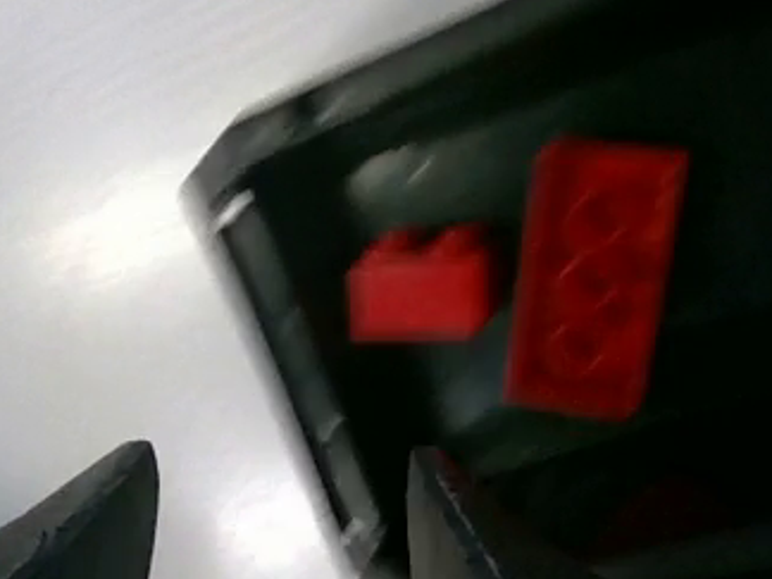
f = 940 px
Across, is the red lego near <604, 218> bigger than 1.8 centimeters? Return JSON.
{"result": true}
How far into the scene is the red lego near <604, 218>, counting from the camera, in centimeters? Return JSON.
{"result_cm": 22.0}
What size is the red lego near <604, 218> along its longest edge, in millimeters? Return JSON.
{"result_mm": 66}
